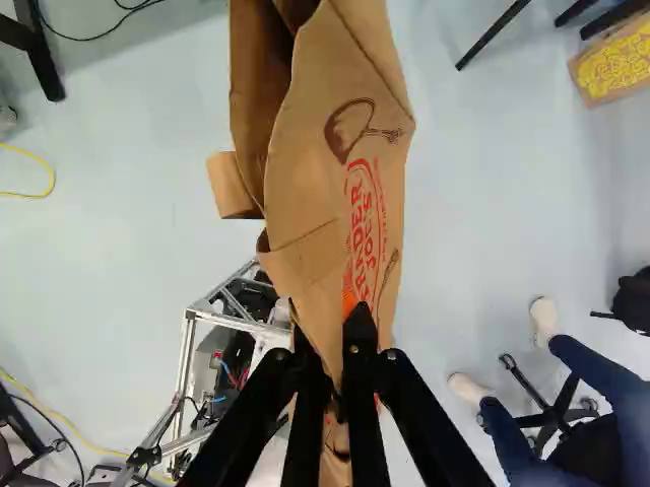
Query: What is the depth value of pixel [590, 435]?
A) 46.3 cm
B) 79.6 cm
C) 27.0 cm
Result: B
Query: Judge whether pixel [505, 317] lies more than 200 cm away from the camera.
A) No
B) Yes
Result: A
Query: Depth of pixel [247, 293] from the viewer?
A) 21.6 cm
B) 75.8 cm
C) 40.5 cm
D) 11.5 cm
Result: B
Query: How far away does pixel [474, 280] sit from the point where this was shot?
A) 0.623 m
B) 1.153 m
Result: B
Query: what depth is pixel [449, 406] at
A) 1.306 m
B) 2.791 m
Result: A
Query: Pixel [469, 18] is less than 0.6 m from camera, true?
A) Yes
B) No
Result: B
